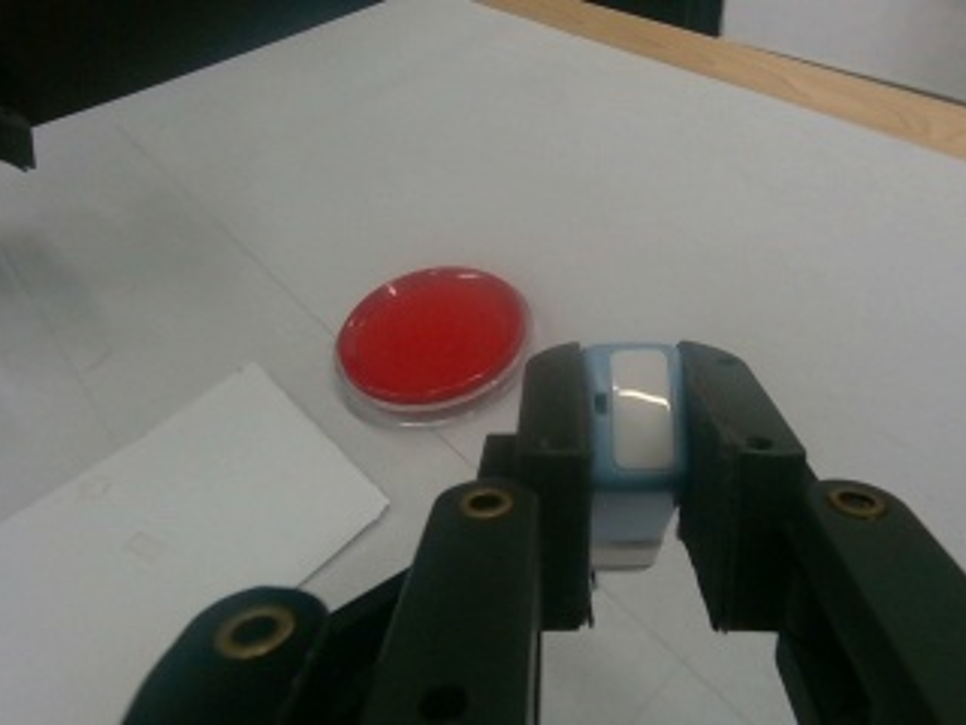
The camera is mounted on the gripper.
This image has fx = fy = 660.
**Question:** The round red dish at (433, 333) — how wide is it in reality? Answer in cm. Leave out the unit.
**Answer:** 7.6

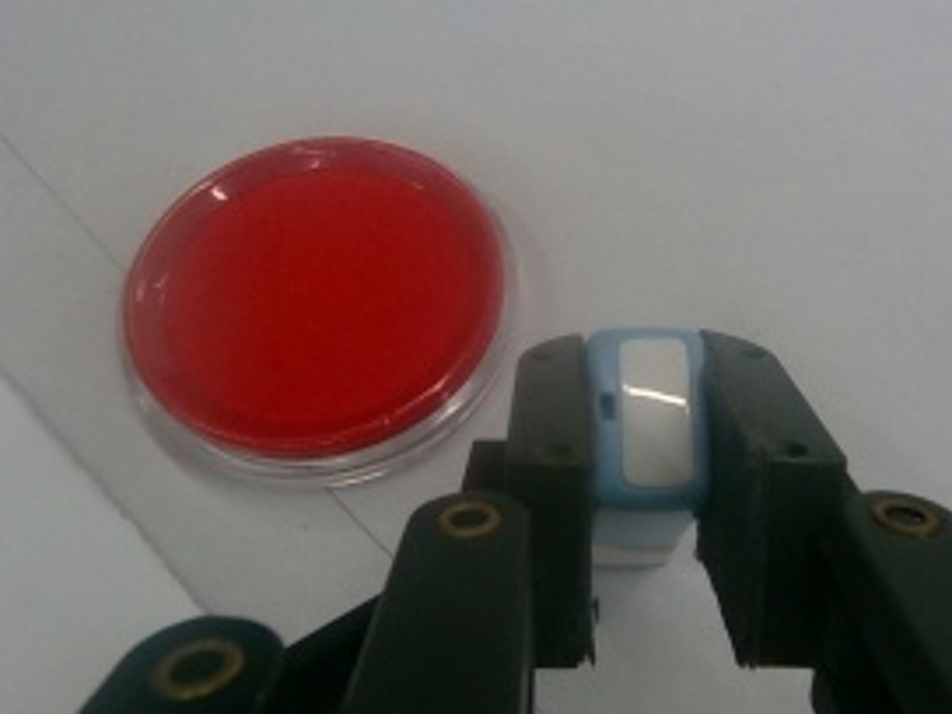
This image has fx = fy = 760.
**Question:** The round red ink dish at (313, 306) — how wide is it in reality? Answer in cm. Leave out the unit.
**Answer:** 7.5

